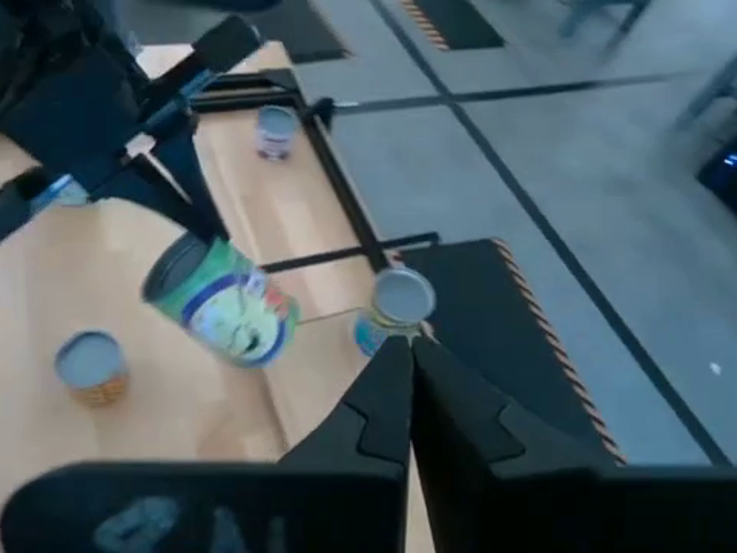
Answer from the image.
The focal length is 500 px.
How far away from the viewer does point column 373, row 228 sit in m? 0.75 metres
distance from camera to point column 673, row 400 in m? 1.80 metres
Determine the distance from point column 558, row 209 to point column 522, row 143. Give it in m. 0.42 metres
